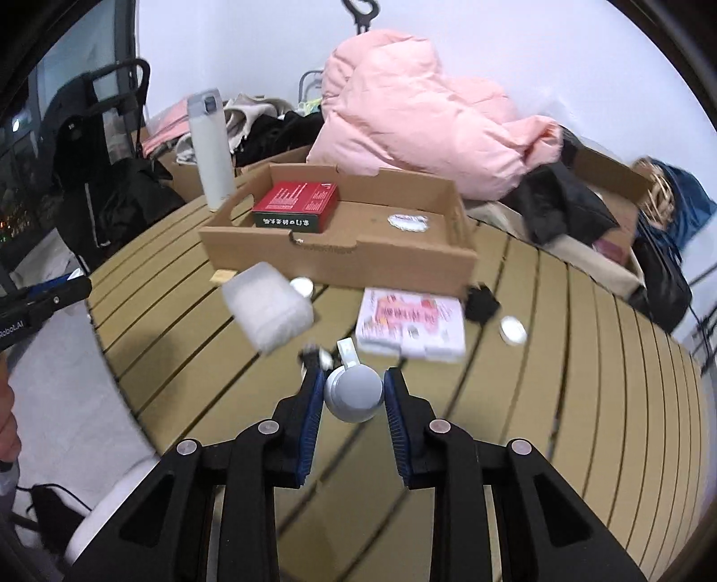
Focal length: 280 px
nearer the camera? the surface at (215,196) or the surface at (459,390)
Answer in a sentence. From the camera's viewpoint, the closer of the surface at (215,196) and the surface at (459,390) is the surface at (459,390).
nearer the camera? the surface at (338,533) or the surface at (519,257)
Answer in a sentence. From the camera's viewpoint, the closer of the surface at (338,533) and the surface at (519,257) is the surface at (338,533).
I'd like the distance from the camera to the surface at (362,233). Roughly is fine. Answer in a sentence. The z-distance from the camera to the surface at (362,233) is 15 inches.
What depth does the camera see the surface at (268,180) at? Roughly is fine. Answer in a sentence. From where the picture was taken, the surface at (268,180) is about 16 inches away.
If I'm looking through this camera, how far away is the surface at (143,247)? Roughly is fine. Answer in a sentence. From the viewpoint of this photo, the surface at (143,247) is 15 inches away.
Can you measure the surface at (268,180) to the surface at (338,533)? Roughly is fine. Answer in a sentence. The surface at (338,533) lies at a distance from the surface at (268,180) of about 19 inches.
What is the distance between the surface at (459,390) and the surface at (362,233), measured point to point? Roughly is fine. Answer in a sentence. distance from the surface at (459,390) to the surface at (362,233) is roughly 10 inches
